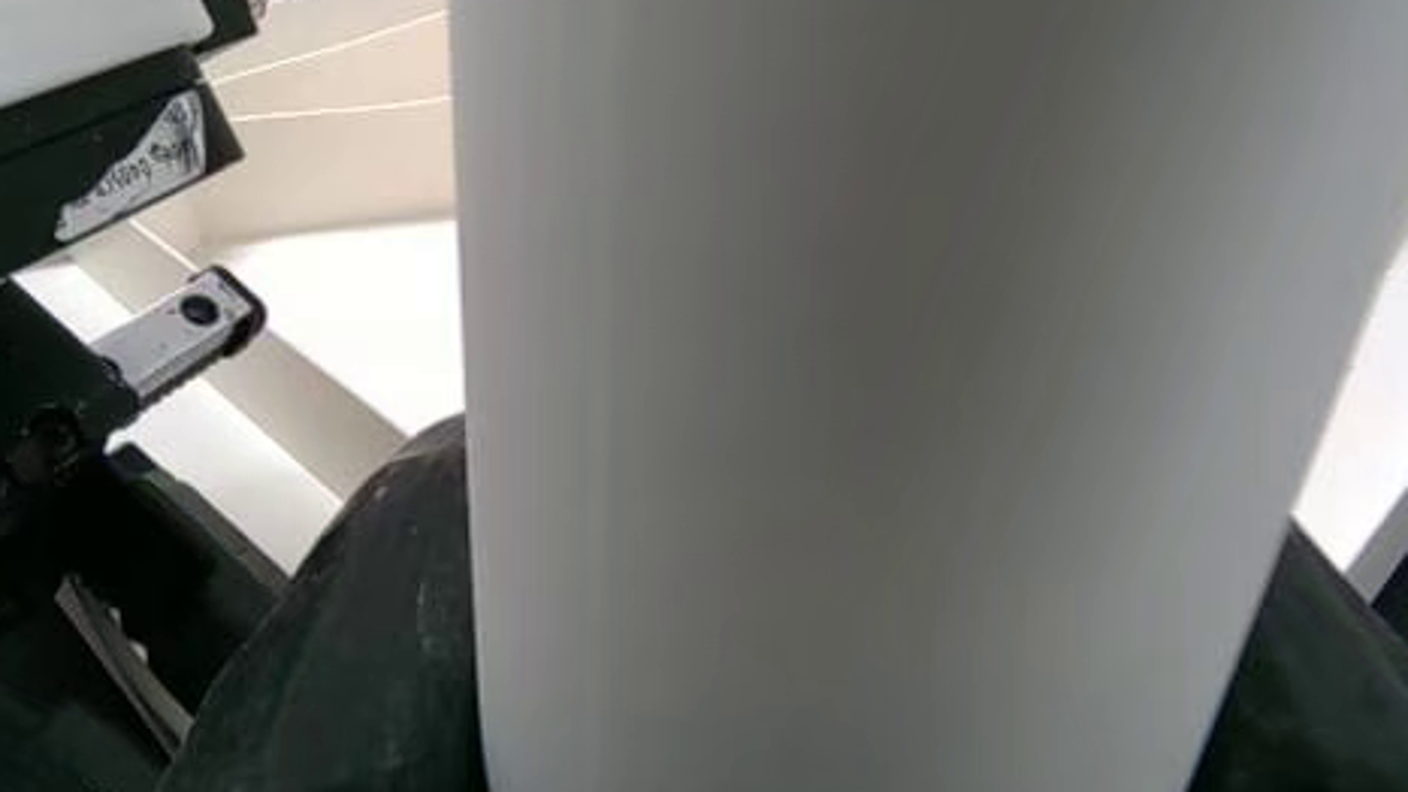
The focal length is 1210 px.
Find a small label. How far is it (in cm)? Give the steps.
Location: (170, 158)
Endpoints: (87, 234), (202, 123)
Size in pixels = sqrt((202 - 87)^2 + (234 - 123)^2) = 160 px
Actual size ≈ 1.6 cm
Depth = focal length * actual size / size in pixels = 1210 * 1.6 / 160 = 12.1 cm
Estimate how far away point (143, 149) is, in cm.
11.5
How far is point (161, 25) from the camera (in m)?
0.114
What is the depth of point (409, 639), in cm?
6.1
